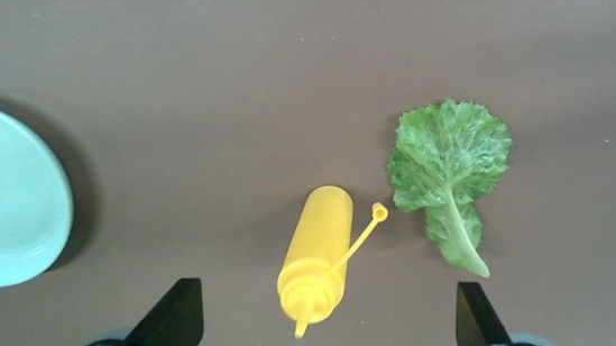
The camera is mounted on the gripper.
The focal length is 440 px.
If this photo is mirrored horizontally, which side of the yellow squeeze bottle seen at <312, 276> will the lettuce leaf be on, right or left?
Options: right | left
left
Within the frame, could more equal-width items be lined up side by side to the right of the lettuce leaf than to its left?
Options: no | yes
no
